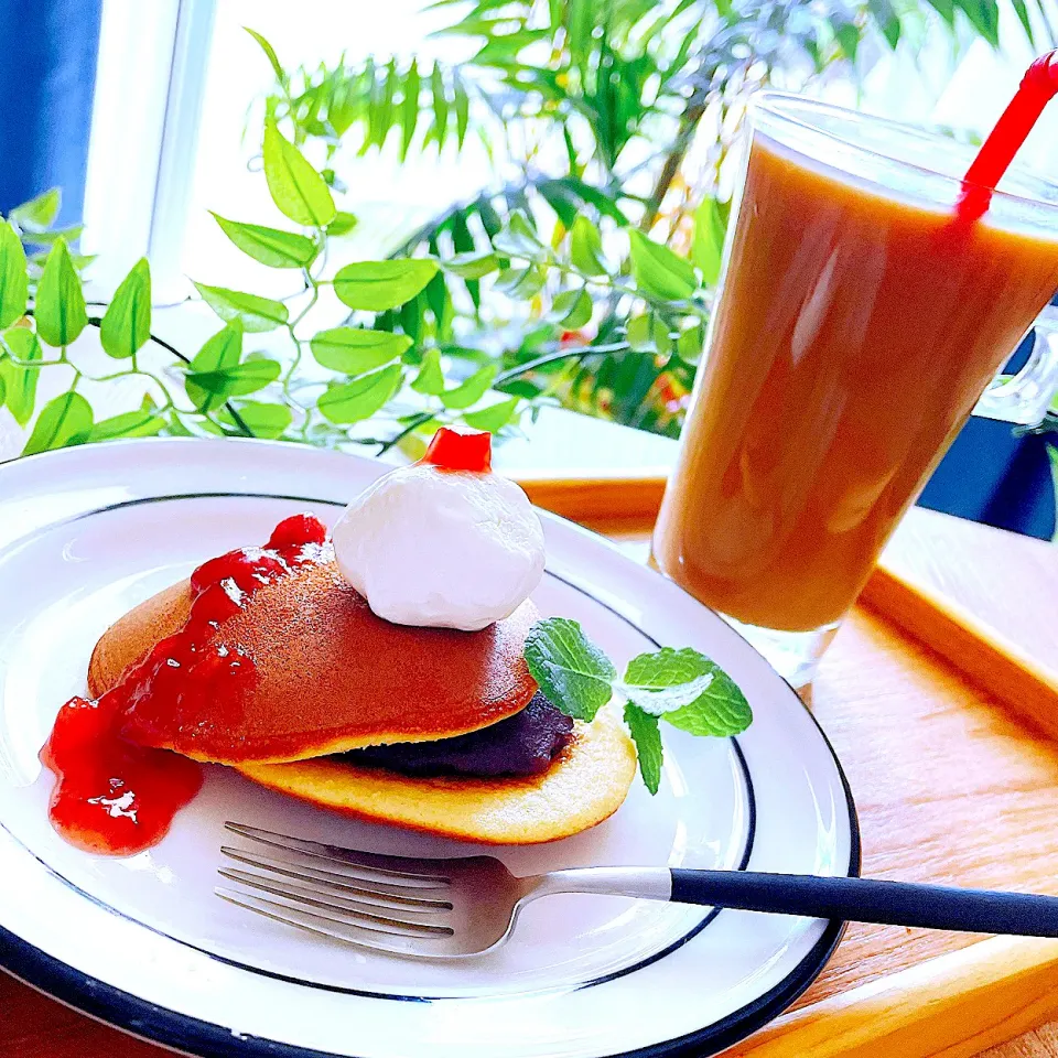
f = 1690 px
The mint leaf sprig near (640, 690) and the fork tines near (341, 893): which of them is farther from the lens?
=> the mint leaf sprig
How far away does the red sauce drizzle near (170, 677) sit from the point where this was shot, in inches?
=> 13.3 inches
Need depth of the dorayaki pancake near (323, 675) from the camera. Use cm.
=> 34.4 centimeters
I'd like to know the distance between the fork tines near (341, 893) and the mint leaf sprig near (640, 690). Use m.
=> 0.088 meters
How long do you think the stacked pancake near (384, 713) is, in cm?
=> 11.3 centimeters
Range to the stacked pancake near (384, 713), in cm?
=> 33.9 centimeters
